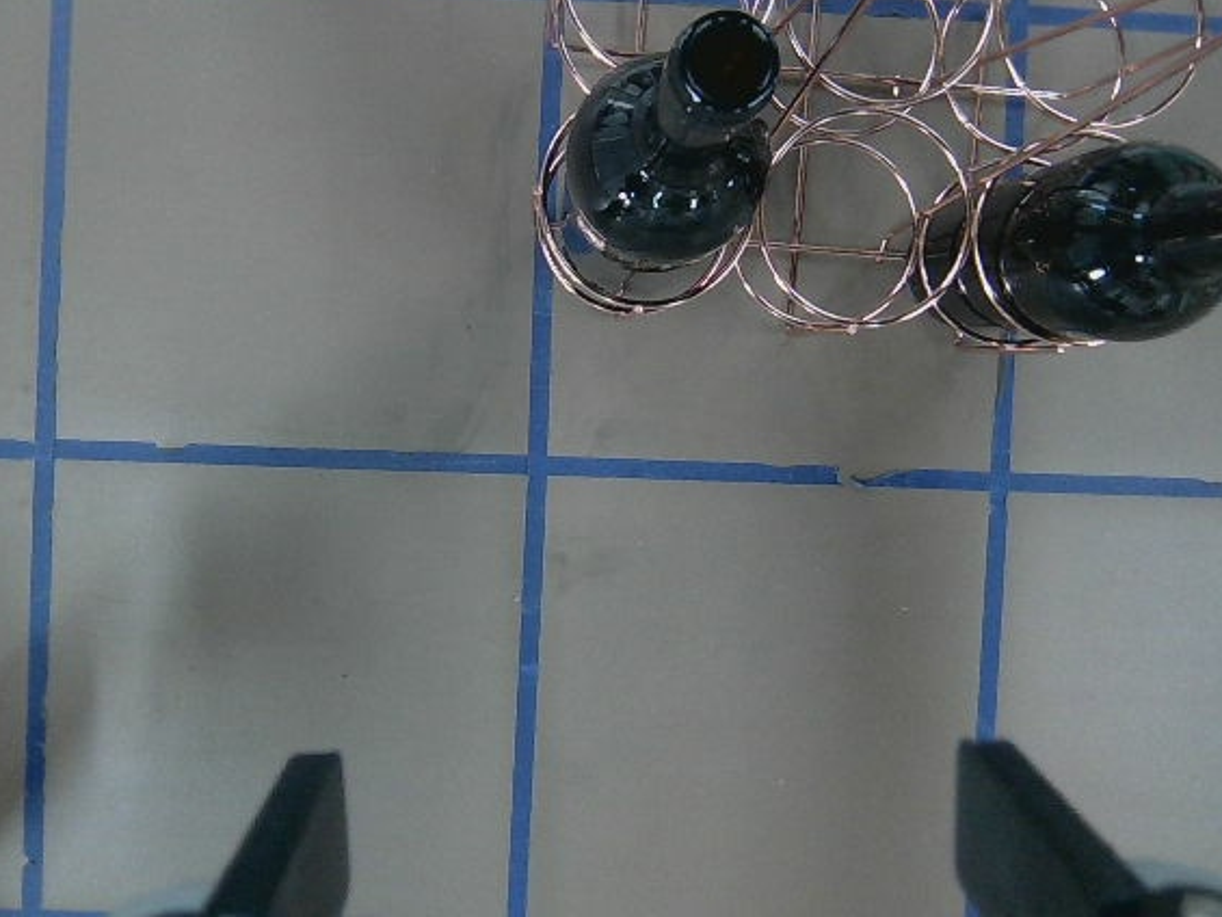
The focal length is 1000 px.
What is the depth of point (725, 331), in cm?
50.8
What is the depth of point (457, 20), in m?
0.498
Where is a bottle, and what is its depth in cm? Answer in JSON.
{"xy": [667, 158], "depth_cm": 31.6}
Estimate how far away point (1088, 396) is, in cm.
51.7
